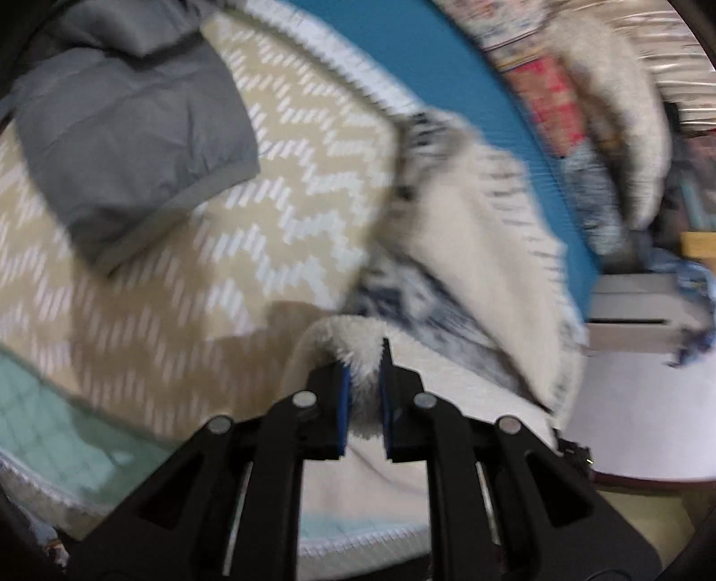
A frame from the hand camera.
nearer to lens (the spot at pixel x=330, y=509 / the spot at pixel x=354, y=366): the spot at pixel x=354, y=366
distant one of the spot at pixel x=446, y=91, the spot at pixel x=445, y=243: the spot at pixel x=446, y=91
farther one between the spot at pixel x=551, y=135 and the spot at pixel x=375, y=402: the spot at pixel x=551, y=135
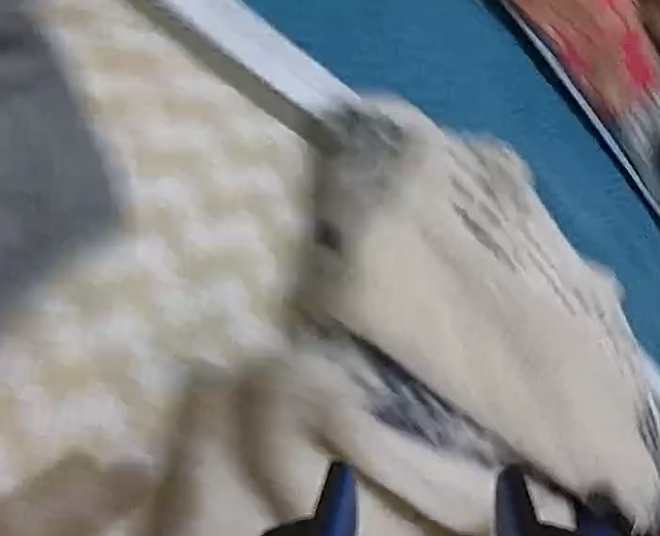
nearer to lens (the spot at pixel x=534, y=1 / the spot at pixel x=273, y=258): the spot at pixel x=273, y=258
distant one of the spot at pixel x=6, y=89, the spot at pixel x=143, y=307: the spot at pixel x=143, y=307
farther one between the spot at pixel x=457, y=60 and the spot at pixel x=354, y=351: the spot at pixel x=457, y=60
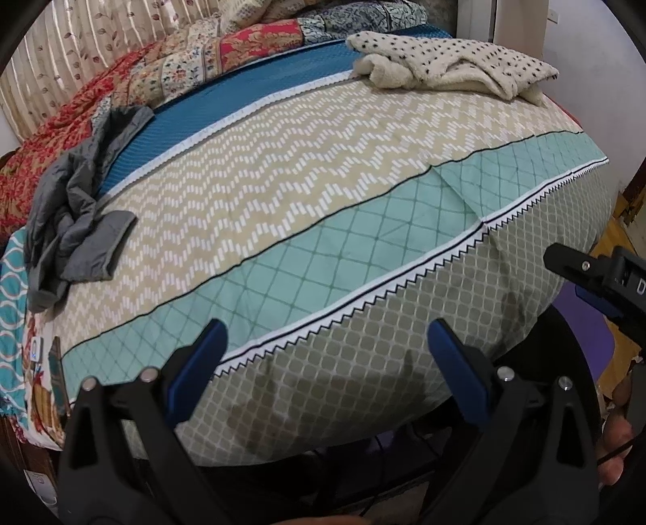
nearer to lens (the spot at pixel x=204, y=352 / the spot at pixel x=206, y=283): the spot at pixel x=204, y=352
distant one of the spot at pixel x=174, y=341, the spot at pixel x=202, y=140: the spot at pixel x=202, y=140
